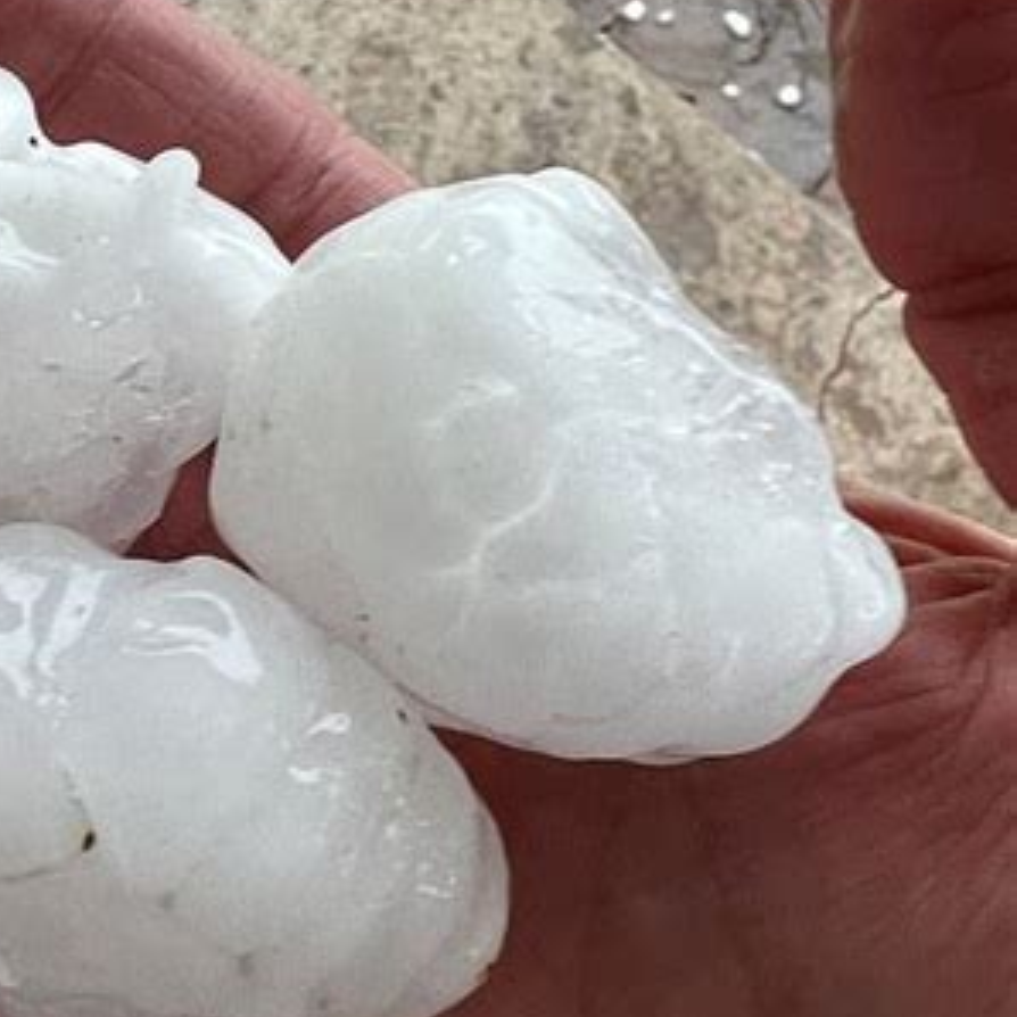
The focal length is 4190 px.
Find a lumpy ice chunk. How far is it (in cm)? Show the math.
Pixel: (547, 479)
Edge pixels: (274, 302), (834, 677)
Size in pixels = √((834 - 274)² + (677 - 302)²) = 674 px
Real size ≈ 5.9 cm
Distance = focal length × real size / size in pixels = 4190 × 5.9 / 674 = 36.7 cm
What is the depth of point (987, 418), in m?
0.40
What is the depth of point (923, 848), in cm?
39.0
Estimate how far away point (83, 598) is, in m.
0.37
